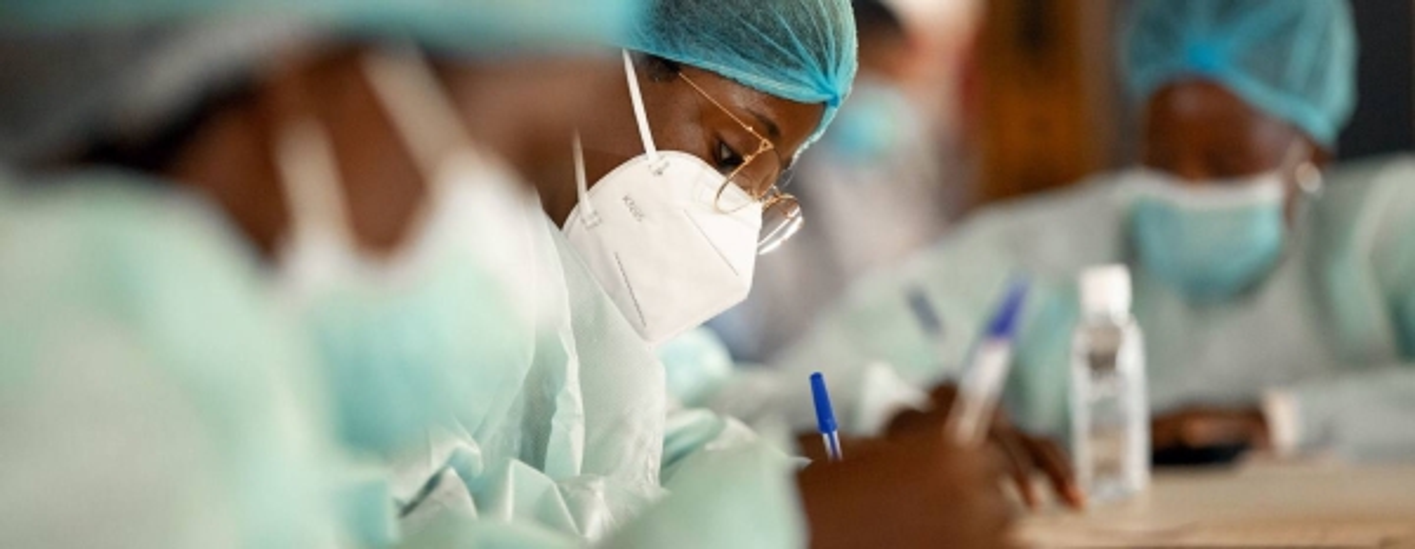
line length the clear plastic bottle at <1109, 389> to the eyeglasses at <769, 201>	2.0 feet
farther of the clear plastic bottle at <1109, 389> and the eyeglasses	the clear plastic bottle
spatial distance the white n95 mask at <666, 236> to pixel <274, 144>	1.6 feet
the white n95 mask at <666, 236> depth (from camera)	4.5 feet
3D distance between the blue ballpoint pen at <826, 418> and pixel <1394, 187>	3.6 feet
